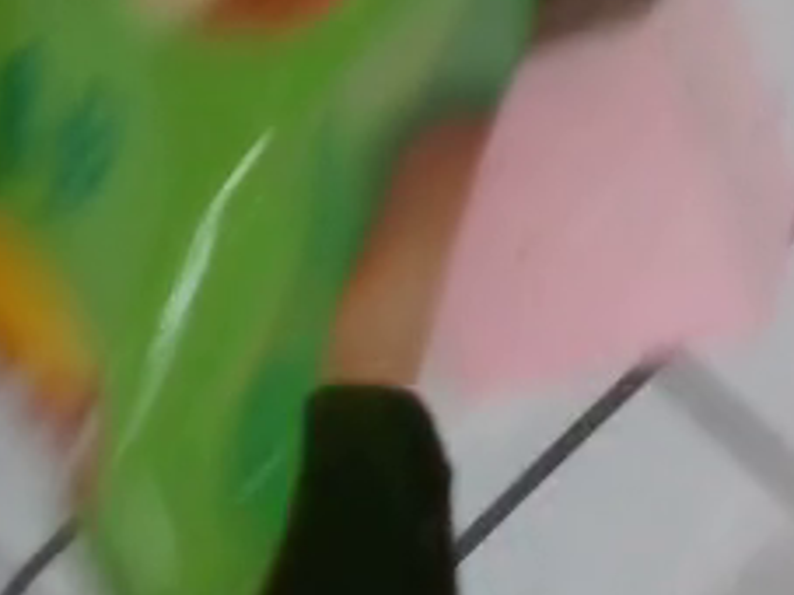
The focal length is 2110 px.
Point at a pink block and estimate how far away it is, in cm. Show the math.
Pixel: (638, 194)
Endpoints: (542, 15), (641, 361)
Apparent size = √((641 - 542)² + (361 - 15)²) = 360 px
True size ≈ 3.7 cm
Distance = focal length × true size / apparent size = 2110 × 3.7 / 360 = 21.7 cm
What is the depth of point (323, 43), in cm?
17.5
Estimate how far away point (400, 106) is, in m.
0.186
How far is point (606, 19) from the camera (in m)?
0.211
